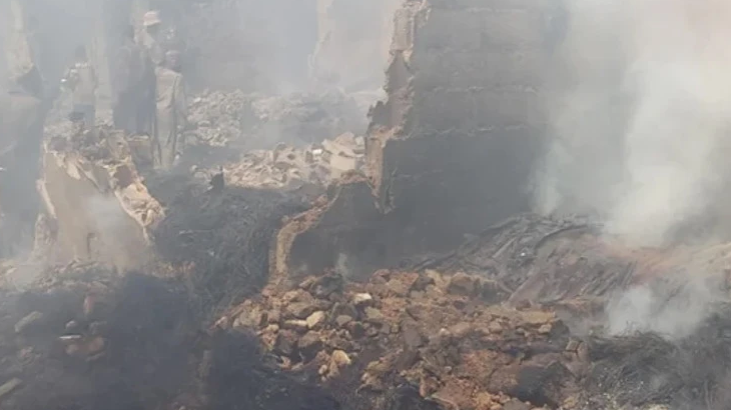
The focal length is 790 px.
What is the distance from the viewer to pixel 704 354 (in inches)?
274

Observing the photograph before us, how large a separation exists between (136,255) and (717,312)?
7.80m

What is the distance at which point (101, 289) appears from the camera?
9.98 meters

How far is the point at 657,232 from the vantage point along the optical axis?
33.9 ft

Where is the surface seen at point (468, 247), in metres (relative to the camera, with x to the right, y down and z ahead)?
(1.38, 0.58, 10.79)

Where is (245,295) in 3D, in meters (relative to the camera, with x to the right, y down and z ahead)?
(-1.49, 1.12, 9.67)

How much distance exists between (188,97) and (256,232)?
14.0m

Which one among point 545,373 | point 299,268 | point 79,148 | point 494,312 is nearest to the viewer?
point 545,373

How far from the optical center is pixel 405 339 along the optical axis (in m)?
7.70

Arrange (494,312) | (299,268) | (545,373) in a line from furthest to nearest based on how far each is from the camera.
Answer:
(299,268)
(494,312)
(545,373)

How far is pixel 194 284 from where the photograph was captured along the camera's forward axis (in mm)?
10194

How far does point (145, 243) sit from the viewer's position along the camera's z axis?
11.4m

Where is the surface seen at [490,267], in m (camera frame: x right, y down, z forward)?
(1.59, 0.81, 10.23)

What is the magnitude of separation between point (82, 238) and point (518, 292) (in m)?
7.07

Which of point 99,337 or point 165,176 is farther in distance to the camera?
point 165,176

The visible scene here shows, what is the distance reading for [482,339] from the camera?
751cm

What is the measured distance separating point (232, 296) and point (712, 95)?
22.8ft

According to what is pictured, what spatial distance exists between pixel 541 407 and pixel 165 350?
4.11 metres

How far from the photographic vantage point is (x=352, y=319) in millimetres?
8223

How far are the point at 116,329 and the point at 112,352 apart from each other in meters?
0.49

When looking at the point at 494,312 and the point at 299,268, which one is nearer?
the point at 494,312

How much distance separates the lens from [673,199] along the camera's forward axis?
10764mm

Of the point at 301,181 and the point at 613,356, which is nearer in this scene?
the point at 613,356
